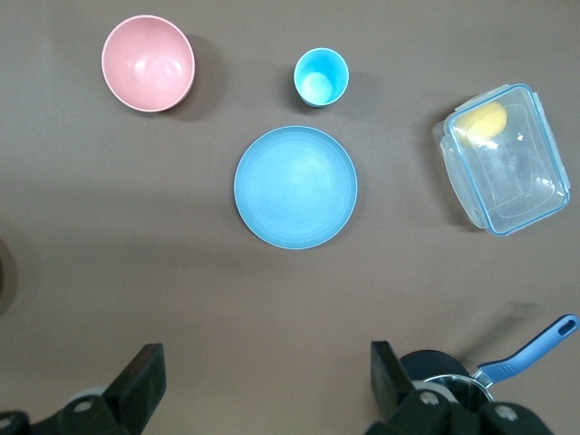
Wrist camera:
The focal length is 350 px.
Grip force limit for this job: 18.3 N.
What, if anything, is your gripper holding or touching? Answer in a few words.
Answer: Can't tell; a pan is close by.
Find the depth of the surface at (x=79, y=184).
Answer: 586 millimetres
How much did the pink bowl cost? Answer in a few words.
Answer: Can't tell from the photo.
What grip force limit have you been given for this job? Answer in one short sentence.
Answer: The grip force limit is 18.3 N.
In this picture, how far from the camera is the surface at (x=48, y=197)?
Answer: 589 millimetres
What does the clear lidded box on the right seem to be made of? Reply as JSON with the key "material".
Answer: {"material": "clear plastic"}
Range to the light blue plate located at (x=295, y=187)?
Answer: 585 millimetres
